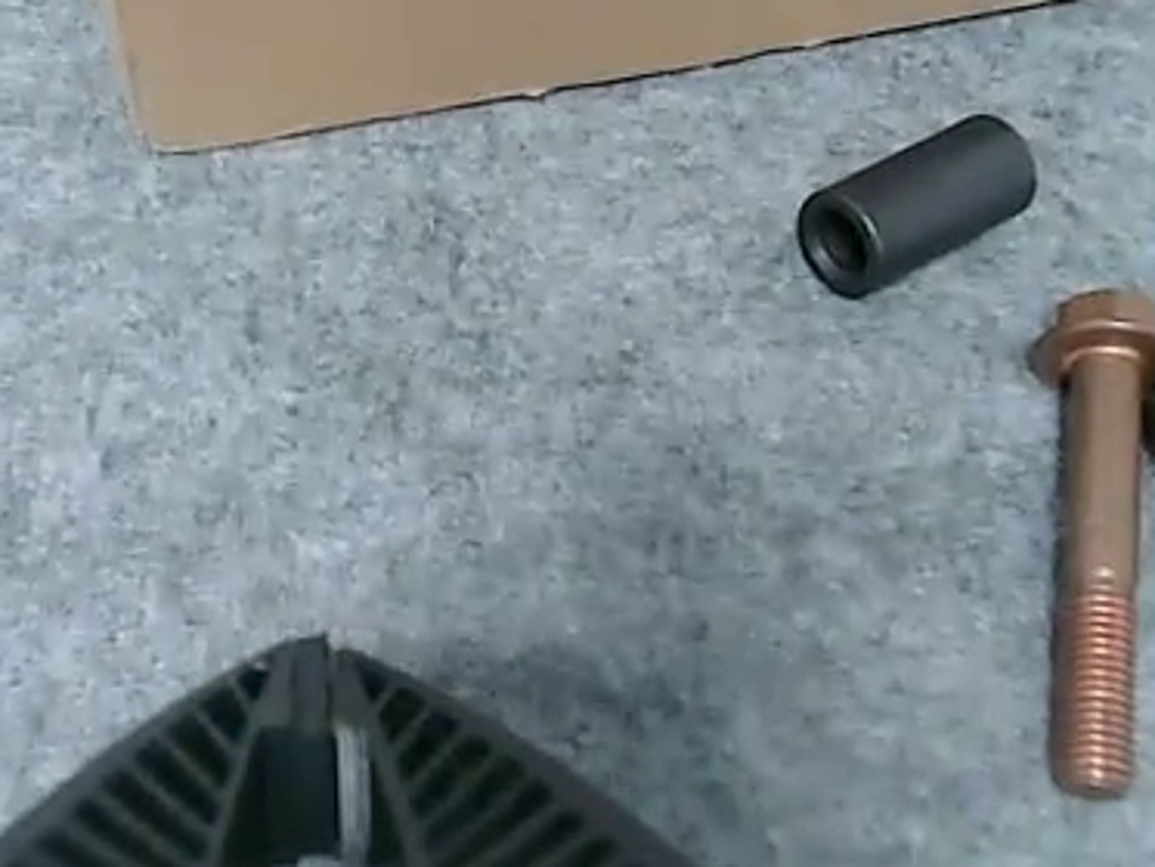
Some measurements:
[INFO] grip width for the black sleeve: 0.6in
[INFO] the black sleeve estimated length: 1.4in
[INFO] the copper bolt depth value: 7.2in
